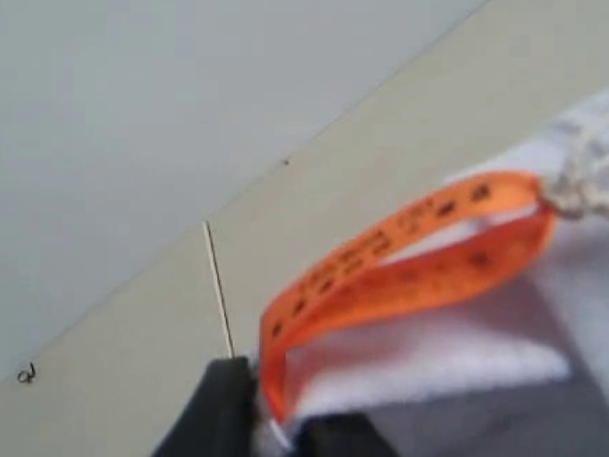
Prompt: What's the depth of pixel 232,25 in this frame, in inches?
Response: 23.8 in

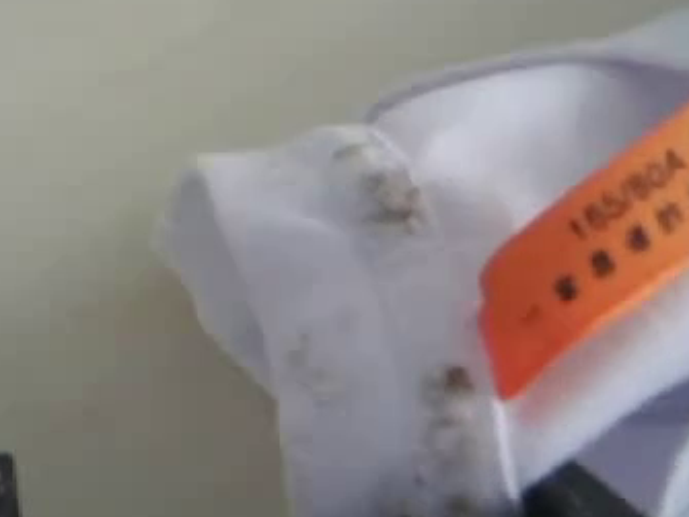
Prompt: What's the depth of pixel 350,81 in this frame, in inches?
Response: 9.8 in

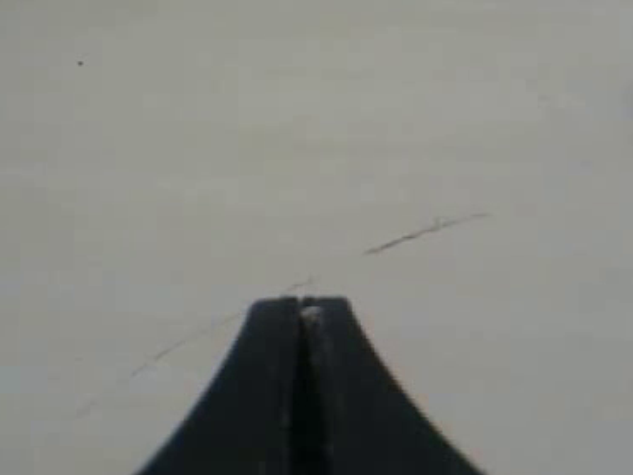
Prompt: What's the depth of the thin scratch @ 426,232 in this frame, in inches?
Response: 15.6 in

